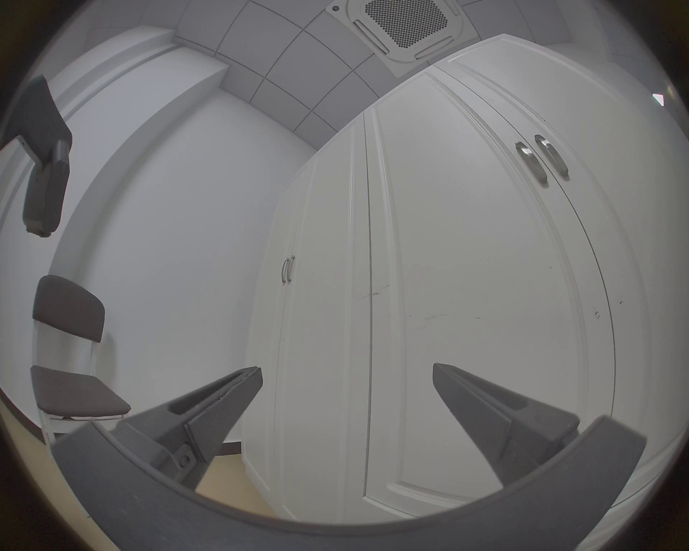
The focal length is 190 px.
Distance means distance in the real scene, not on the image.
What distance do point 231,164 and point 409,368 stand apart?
1.668 meters

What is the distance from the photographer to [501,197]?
239mm

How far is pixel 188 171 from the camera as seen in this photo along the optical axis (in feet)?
3.036

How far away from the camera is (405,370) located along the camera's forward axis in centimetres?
28.8

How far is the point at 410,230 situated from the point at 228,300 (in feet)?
3.573

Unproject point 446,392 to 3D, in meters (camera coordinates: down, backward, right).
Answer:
(0.056, -0.074, 0.049)

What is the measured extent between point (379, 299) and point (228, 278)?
3.406ft

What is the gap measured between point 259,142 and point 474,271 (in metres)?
1.928

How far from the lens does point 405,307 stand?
1.065 feet

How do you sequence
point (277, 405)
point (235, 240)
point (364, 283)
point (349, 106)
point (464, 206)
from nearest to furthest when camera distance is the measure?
point (464, 206), point (364, 283), point (277, 405), point (235, 240), point (349, 106)

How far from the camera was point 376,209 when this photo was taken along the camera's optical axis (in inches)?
17.84

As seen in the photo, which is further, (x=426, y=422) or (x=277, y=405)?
(x=277, y=405)

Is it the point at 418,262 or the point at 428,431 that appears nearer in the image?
the point at 428,431

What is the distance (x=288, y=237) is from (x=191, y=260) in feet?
2.134

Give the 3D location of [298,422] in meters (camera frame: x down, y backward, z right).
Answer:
(0.411, -0.435, -0.129)

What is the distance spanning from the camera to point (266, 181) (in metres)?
1.374

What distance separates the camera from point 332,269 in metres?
0.514

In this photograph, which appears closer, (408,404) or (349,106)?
(408,404)

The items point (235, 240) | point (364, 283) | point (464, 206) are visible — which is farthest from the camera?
point (235, 240)

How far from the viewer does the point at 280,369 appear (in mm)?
571

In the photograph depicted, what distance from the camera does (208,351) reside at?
2.827 ft

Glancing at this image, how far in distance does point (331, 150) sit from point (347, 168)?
28.1 centimetres

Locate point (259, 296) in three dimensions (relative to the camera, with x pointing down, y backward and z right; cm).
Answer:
(10.5, -89.9, -43.6)
